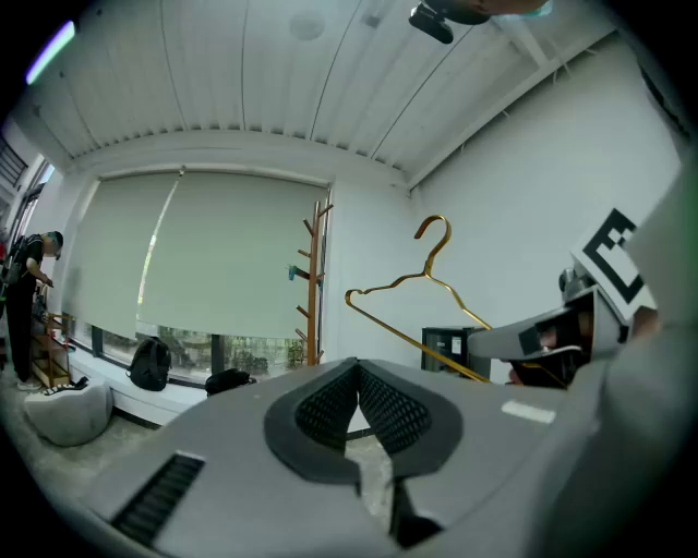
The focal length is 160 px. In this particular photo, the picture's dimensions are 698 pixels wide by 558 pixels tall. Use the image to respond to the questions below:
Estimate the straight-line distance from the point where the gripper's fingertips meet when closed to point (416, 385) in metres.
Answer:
0.047

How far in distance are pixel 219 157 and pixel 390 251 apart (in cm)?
210.9

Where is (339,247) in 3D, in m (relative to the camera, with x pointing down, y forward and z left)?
(-0.266, 1.442, 0.103)

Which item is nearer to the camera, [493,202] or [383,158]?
[493,202]

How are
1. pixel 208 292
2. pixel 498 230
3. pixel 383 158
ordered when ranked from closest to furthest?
pixel 498 230
pixel 208 292
pixel 383 158

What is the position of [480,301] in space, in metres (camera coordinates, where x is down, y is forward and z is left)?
(0.191, 1.123, -1.042)

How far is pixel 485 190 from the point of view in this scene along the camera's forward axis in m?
1.091

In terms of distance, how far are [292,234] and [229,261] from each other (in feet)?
2.056

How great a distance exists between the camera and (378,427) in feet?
0.247

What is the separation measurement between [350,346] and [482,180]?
186.9cm

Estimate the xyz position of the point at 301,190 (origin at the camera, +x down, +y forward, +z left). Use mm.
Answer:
(-965, 1642, 546)

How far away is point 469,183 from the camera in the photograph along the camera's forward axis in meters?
1.241

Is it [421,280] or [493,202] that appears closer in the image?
[493,202]

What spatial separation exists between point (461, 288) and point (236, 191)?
2372mm

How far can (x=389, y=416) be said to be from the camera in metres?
0.069

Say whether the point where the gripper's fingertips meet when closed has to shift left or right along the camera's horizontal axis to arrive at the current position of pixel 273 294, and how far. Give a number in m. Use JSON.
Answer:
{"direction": "left", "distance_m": 0.681}

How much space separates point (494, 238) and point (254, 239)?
205.0 centimetres

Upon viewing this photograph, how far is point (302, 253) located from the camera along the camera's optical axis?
31.33 inches

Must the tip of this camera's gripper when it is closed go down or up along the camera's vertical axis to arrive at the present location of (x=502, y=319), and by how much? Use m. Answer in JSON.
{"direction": "down", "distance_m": 0.257}

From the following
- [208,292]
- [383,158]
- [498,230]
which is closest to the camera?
[498,230]

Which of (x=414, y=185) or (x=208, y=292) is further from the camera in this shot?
(x=414, y=185)

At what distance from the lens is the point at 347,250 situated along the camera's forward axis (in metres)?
1.466

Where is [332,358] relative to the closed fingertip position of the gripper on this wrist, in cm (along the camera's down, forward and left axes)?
(58.3, 110.9, 16.0)

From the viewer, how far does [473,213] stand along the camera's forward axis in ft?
3.986

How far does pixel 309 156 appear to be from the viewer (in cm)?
146.3

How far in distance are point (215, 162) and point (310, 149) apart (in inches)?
41.61

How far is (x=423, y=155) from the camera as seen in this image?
1568mm
